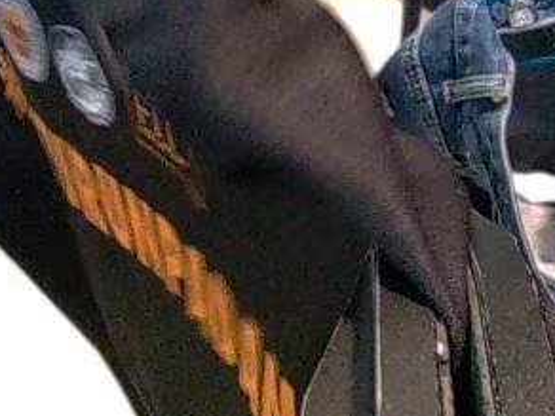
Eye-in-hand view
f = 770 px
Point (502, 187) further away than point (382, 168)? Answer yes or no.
yes

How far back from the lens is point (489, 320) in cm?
about 7.8 cm

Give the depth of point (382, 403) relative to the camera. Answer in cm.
about 7.1 cm

